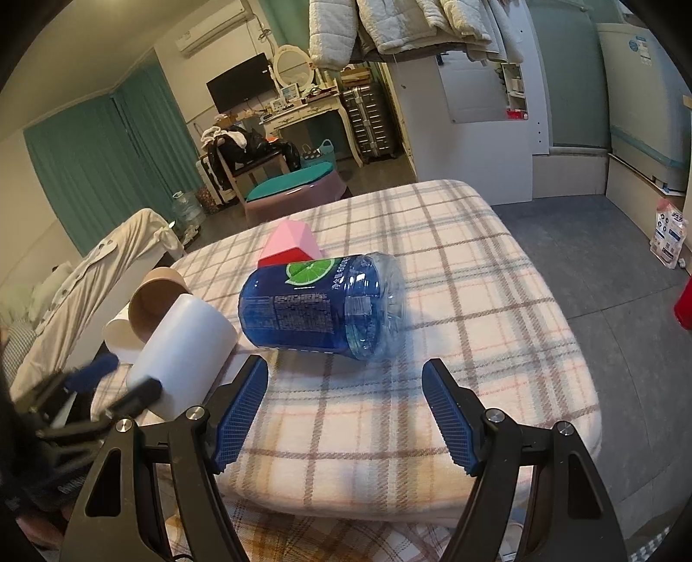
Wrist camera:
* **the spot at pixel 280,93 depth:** 194.7 cm
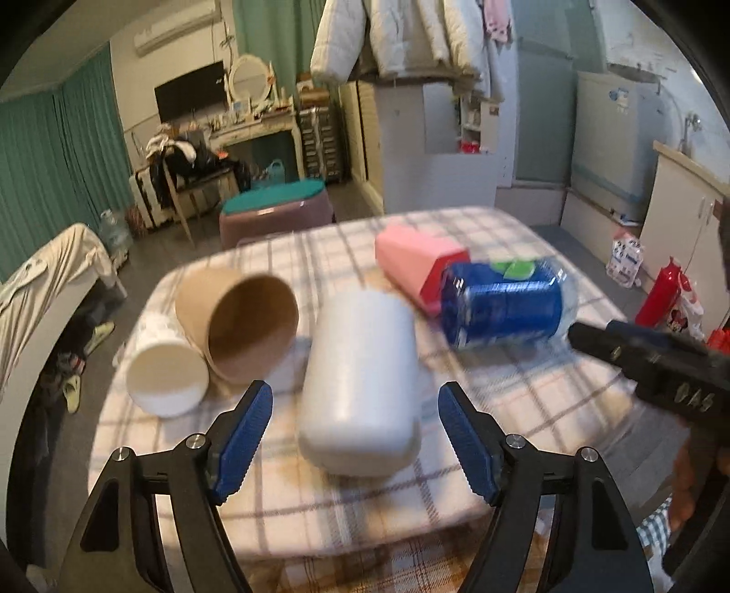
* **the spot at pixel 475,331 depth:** 18.1 cm
